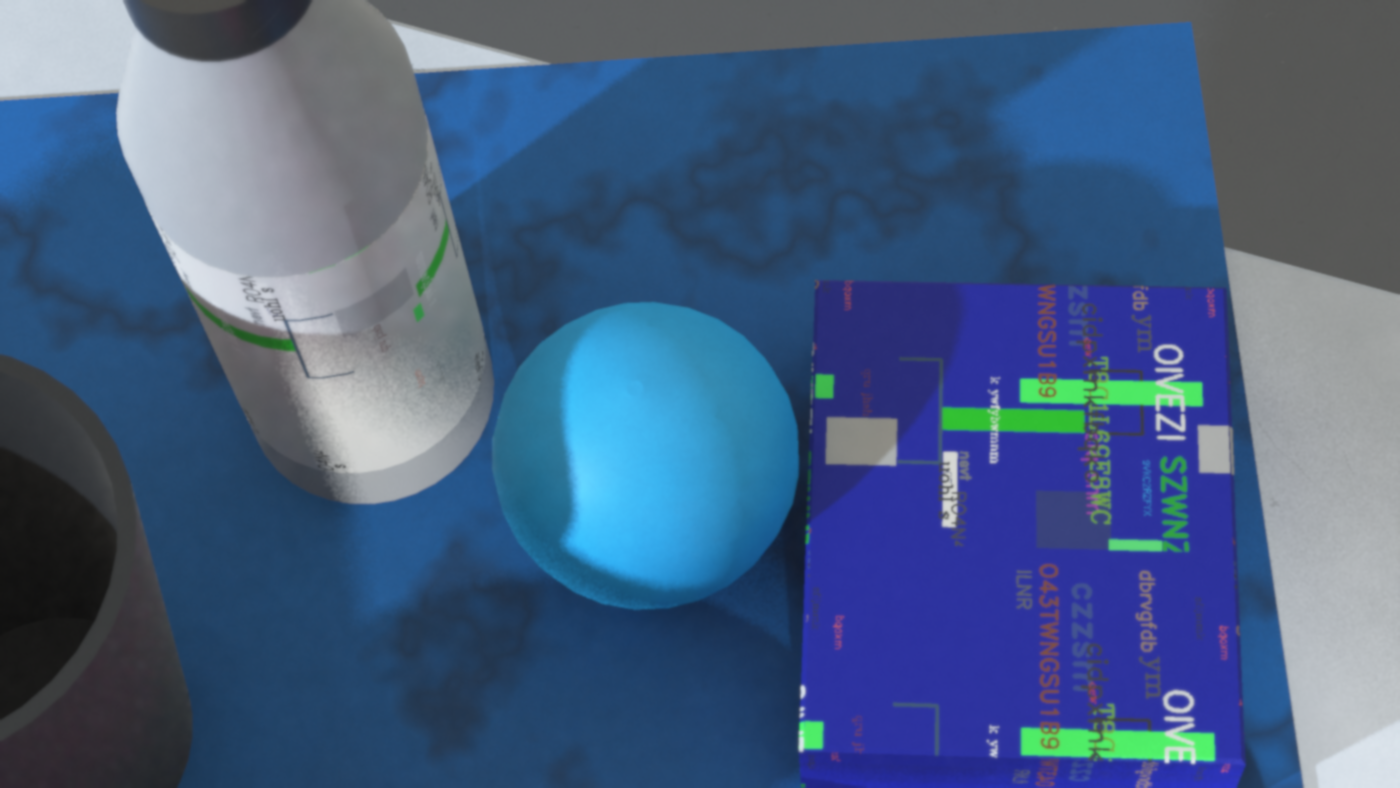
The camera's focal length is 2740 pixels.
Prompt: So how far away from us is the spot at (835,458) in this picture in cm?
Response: 50.6 cm

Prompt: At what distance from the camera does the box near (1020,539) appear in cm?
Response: 49.7 cm

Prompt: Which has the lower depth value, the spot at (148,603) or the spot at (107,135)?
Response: the spot at (148,603)

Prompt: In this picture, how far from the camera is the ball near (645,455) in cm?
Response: 47.8 cm

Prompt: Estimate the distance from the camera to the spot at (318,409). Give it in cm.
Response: 49.7 cm

